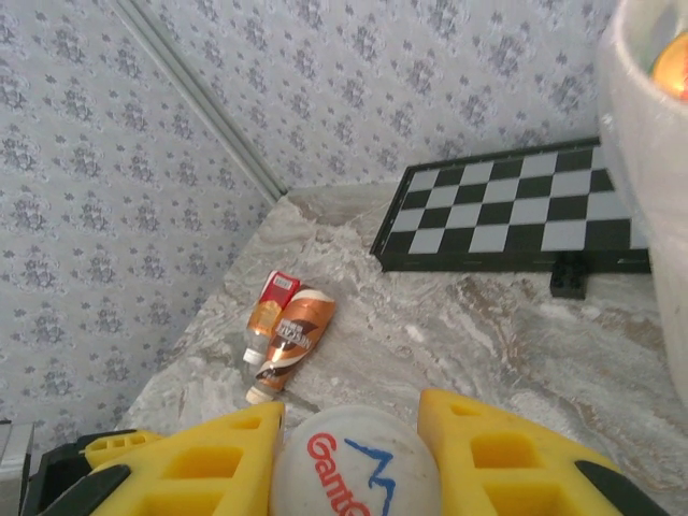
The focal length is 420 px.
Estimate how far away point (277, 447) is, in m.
0.073
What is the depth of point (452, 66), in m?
0.532
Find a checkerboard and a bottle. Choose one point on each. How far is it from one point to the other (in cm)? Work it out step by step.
Checkerboard: pixel (517, 210), depth ≈ 49.3 cm
Bottle: pixel (306, 316), depth ≈ 53.6 cm
Gap across the image ≈ 28.4 cm
Depth gap = 53.6 − 49.3 = 4.3 cm
Distance = √(gap across the image² + depth gap²) = √(28.4² + 4.3²) = 28.7 cm
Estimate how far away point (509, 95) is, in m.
0.528
